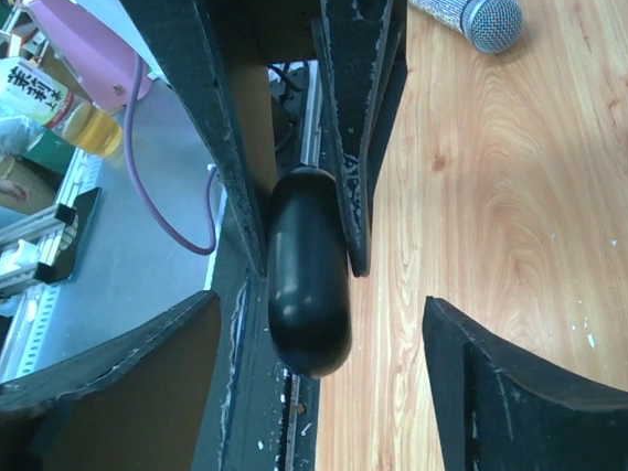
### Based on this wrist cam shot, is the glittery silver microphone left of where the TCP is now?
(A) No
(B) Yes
(A) No

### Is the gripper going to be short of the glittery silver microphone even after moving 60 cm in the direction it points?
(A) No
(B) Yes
(A) No

